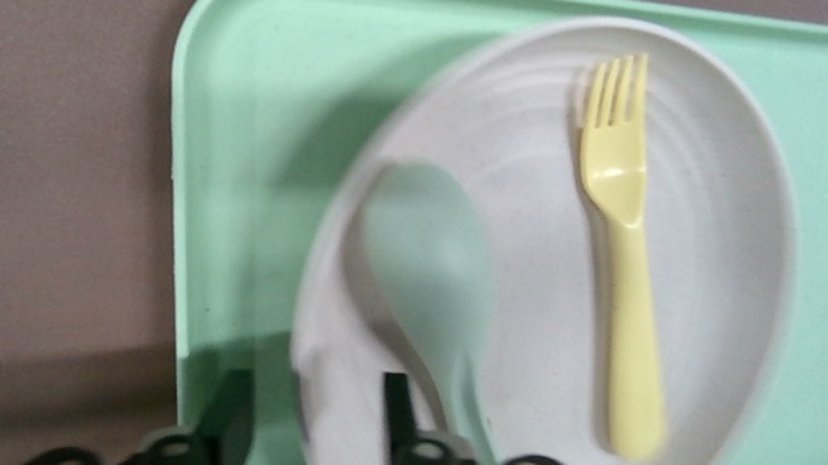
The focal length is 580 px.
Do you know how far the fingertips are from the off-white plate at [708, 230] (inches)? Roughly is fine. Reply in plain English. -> The Euclidean distance from the gripper fingertips to the off-white plate is 7 inches.
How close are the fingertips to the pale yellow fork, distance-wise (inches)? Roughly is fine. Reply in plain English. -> Distance from the claw tips to the pale yellow fork is estimated at 5 inches.
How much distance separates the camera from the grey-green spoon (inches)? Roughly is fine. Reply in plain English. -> Along the camera's viewing axis, the grey-green spoon is 7 inches out.
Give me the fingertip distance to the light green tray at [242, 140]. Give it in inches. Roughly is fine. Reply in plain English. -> The straight-line distance between the gripper tips and the light green tray is 3 inches.
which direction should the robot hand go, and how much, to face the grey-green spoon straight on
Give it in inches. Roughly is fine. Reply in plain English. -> Pointing the fingers straight at the grey-green spoon calls for a shift of 1 inch right and 2 inches up.
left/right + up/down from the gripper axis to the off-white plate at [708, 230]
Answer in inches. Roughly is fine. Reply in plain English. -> To center the off-white plate at [708, 230] on the tool axis, the gripper moves 6 inches right and 2 inches up.
